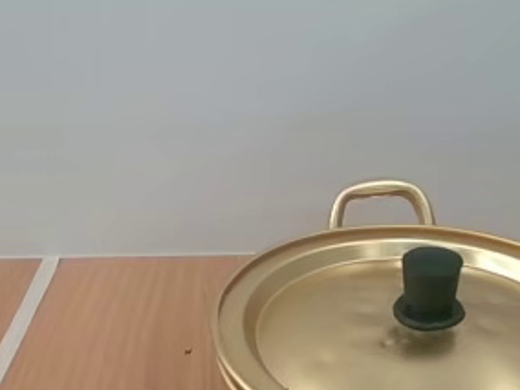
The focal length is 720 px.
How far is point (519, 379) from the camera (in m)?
0.25
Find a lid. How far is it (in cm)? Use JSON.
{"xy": [401, 343], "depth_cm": 26.8}
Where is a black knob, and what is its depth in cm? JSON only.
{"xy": [429, 306], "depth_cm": 27.3}
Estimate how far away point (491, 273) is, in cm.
32.8
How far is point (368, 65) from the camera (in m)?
0.43
